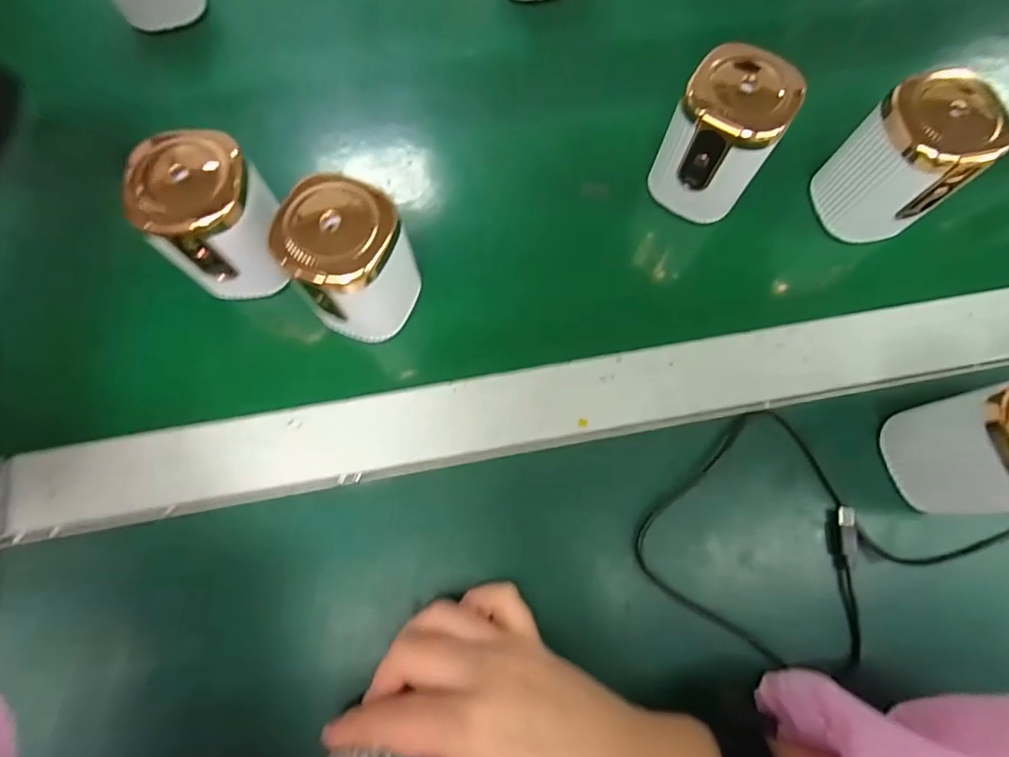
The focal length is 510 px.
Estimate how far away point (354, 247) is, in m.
0.231
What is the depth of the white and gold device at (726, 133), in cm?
27.9
